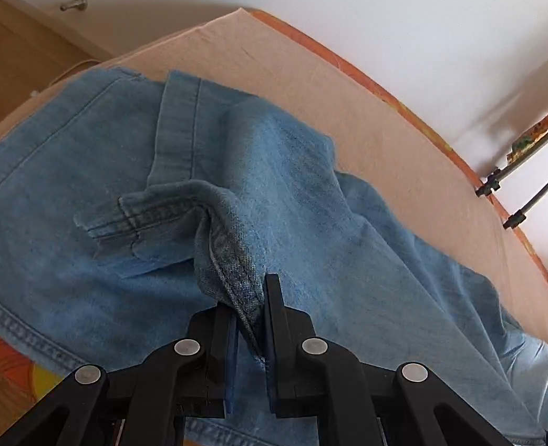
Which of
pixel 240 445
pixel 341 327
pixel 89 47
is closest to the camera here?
pixel 240 445

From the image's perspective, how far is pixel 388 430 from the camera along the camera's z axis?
6.6 centimetres

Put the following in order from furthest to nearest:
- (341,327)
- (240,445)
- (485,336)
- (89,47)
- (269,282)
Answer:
(89,47) > (485,336) > (341,327) > (240,445) > (269,282)

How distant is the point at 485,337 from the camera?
0.23m

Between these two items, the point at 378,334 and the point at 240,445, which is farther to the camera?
the point at 378,334

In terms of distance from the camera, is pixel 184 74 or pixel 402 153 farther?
pixel 402 153

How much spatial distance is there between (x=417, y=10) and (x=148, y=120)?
50.0 cm

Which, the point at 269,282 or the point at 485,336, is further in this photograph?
the point at 485,336

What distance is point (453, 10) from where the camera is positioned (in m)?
0.41

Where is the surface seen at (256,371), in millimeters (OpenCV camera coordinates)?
(-7, 70, 142)

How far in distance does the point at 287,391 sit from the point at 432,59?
60.0 centimetres

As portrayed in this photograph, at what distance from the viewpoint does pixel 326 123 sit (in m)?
0.34

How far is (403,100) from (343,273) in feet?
1.60

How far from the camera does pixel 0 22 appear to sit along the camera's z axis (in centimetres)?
54.5

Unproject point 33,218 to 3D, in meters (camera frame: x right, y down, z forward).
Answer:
(-0.133, 0.000, 0.144)

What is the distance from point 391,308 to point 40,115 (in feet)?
0.90

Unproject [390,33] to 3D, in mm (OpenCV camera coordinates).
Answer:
(215, -329, 478)

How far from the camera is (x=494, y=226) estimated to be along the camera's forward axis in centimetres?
46.8

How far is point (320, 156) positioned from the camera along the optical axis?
9.49 inches

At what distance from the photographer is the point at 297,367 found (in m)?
0.08

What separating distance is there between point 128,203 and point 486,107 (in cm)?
62.8

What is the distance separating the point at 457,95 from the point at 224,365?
623 millimetres

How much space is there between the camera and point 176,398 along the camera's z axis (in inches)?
2.49
